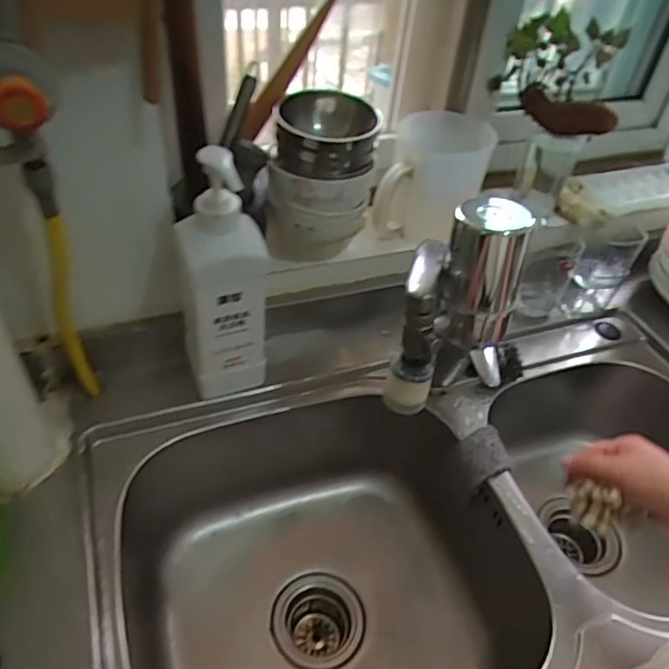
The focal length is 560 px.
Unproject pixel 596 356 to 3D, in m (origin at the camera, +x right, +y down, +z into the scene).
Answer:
(0.361, 0.031, 0.779)

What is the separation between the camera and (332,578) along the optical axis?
734 mm

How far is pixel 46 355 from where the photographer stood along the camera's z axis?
0.654 m

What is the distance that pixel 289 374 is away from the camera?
0.785m

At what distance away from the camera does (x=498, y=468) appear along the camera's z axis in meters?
0.639

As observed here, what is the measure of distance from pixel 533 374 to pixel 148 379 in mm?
495

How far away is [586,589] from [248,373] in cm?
41.7

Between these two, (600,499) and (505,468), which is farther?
(505,468)

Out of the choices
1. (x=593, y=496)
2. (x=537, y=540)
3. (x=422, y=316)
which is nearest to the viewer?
(x=422, y=316)

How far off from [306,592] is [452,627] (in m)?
0.184

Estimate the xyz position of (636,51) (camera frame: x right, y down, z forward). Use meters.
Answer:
(0.403, -0.378, 0.753)

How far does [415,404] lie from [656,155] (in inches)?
29.51

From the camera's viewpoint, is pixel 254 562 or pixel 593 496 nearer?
pixel 593 496

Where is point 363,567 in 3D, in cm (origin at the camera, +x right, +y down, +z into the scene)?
(3.8, 30.1, 73.0)

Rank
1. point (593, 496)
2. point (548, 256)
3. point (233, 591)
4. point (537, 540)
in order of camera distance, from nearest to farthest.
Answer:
point (593, 496), point (537, 540), point (233, 591), point (548, 256)

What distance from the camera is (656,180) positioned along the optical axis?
2.792 ft

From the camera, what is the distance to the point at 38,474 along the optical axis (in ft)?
1.878

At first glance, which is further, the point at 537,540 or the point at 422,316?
the point at 537,540

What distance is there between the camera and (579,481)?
20.42 inches

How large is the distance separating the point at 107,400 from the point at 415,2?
4.683 feet

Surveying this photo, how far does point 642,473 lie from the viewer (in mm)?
488

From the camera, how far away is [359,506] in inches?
30.82

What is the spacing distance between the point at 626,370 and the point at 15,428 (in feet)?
2.439
